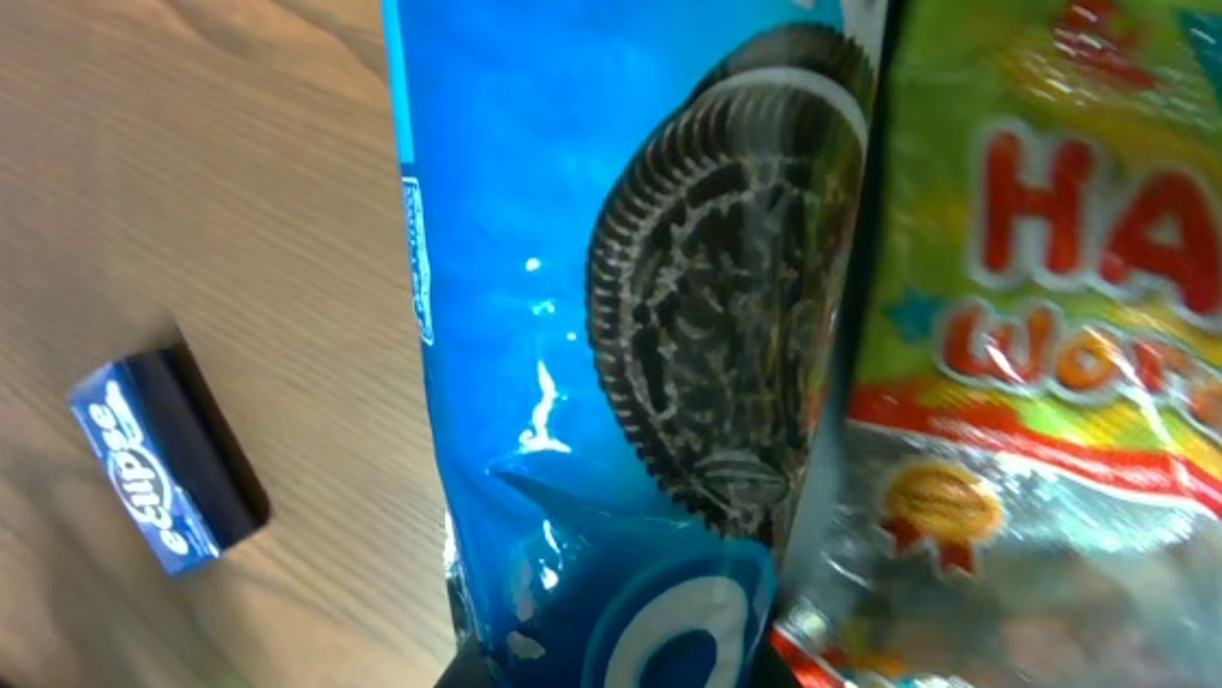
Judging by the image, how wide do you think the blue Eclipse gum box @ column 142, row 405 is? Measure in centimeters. Approximately 4.3 centimeters.
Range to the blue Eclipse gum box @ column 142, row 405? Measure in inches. It's roughly 9.6 inches from the lens.
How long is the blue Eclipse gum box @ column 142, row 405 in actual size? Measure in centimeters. Around 7.4 centimeters, longest side.
